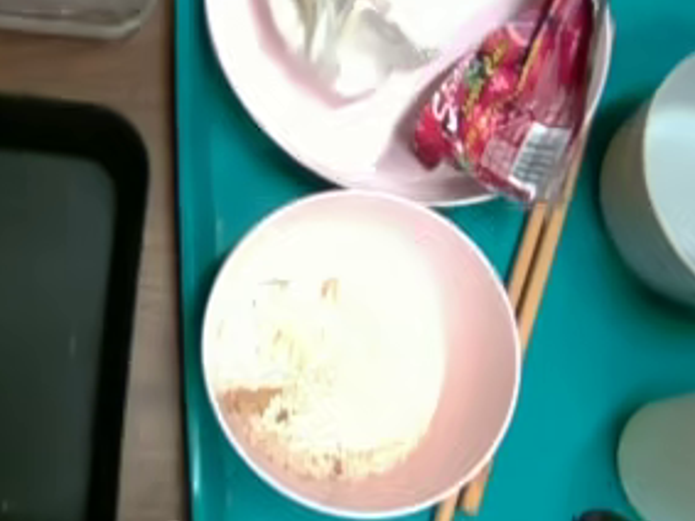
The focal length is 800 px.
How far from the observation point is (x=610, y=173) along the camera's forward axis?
37.9cm

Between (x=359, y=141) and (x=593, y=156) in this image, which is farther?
(x=593, y=156)

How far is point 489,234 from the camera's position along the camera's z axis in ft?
1.23

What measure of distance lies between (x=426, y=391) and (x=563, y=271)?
0.09m

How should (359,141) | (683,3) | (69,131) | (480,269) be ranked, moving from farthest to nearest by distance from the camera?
(683,3) → (359,141) → (480,269) → (69,131)

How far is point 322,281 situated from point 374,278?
0.02 metres

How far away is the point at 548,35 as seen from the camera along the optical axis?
1.180ft

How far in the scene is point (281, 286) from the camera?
32.2 cm

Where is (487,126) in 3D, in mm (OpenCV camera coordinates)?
(57, -56, 354)

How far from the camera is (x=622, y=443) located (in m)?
0.38

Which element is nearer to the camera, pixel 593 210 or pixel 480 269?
pixel 480 269

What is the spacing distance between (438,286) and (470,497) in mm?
89

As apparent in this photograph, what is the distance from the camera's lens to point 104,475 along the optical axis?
0.30m

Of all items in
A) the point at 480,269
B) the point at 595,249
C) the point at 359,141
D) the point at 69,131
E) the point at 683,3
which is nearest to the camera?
the point at 69,131

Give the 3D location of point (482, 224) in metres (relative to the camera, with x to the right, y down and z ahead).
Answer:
(0.058, -0.016, 0.376)

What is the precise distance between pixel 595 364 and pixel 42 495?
0.24m

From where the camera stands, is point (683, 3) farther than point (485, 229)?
Yes

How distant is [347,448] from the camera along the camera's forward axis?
0.33 meters

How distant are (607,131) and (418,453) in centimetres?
18.1

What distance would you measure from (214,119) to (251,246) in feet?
0.26

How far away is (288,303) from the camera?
1.068ft

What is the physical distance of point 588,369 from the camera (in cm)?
37.9

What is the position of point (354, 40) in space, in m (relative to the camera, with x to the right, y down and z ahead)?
(0.002, -0.090, 0.333)
